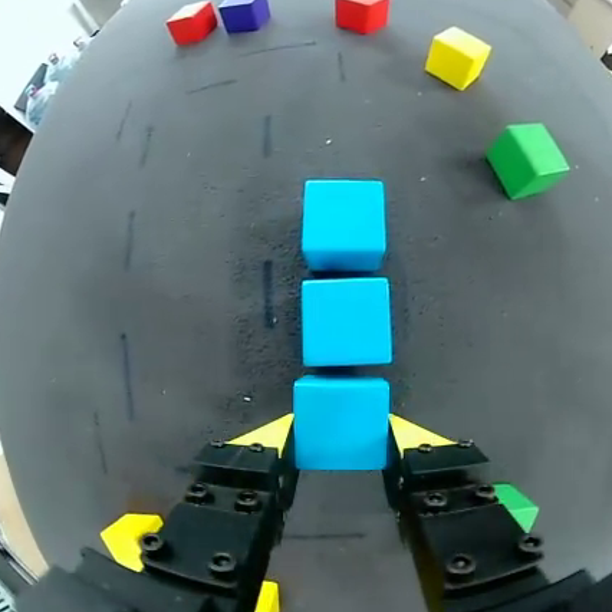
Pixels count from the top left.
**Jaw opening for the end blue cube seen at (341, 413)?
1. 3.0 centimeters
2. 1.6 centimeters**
1. 3.0 centimeters

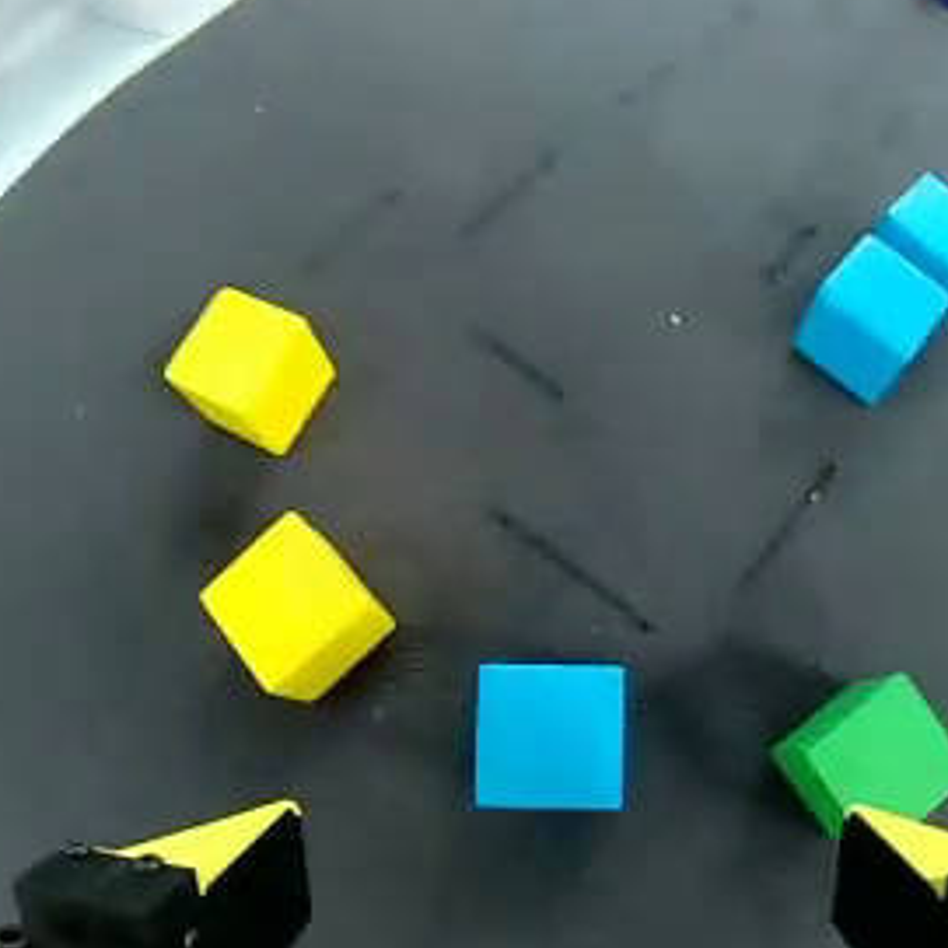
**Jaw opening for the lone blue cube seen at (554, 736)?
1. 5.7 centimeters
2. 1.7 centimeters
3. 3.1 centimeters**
3. 3.1 centimeters

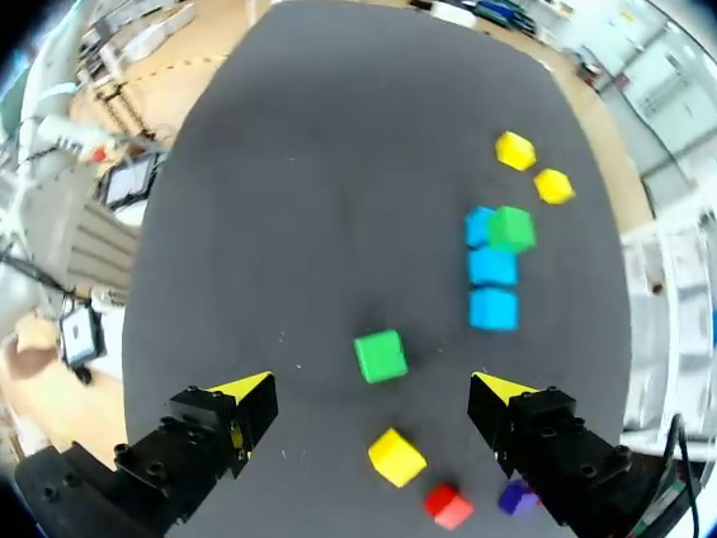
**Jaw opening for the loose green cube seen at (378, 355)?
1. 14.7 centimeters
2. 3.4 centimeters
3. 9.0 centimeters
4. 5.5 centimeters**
2. 3.4 centimeters

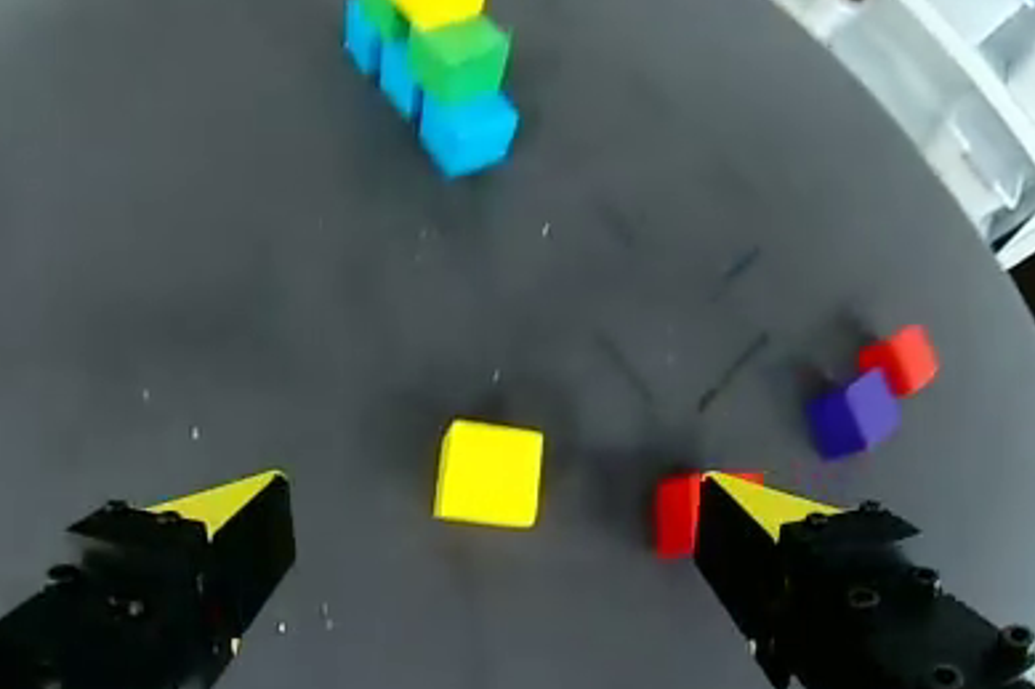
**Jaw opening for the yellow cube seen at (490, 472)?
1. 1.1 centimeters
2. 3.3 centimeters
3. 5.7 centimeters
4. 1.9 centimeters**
2. 3.3 centimeters

